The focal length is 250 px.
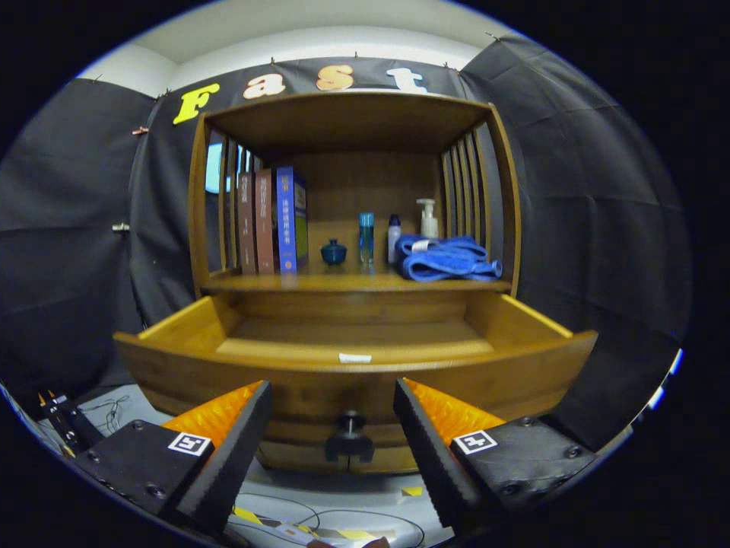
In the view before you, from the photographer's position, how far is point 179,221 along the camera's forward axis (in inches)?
37.76

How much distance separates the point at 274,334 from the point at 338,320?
136 millimetres

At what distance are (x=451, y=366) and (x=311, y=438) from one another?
0.156 metres

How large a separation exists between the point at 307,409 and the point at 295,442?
70mm

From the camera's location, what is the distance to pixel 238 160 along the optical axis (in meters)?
0.499

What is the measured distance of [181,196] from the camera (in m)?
0.934

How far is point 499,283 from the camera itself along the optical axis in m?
0.393

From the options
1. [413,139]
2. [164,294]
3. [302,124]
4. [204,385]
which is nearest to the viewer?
[204,385]

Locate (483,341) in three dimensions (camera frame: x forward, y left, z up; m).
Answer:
(0.419, -0.227, -0.141)

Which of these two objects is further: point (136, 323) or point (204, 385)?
point (136, 323)

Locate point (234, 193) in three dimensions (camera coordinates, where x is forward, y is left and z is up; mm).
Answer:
(496, 297, 220)

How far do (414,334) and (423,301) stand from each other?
0.083 m

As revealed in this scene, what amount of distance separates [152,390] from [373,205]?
702mm

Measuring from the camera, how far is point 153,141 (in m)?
0.818

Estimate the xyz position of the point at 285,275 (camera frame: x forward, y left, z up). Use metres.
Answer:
(0.512, 0.169, -0.002)

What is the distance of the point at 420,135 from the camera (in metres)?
0.519

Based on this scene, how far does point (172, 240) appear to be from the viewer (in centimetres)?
99.3

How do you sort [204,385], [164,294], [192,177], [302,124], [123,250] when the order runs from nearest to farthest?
[204,385]
[192,177]
[302,124]
[123,250]
[164,294]

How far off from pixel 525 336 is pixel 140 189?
164.8 cm

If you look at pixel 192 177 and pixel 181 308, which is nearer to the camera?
pixel 192 177

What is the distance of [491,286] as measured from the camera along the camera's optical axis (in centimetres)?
38.7

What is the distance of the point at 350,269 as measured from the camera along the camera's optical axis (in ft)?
1.866
